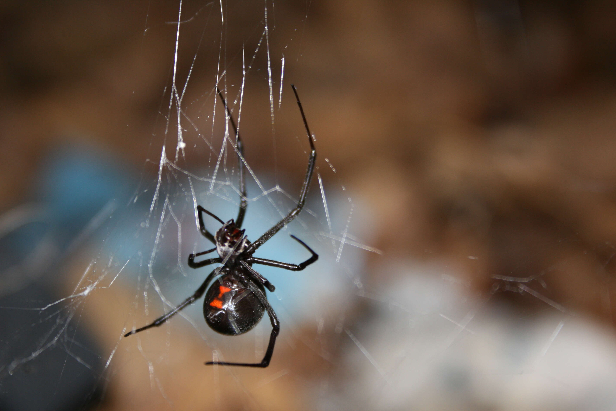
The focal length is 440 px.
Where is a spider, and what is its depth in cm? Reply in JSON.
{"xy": [238, 262], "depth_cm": 5.0}
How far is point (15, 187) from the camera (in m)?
0.07
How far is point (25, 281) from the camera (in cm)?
6.4
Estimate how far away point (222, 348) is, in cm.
6.8
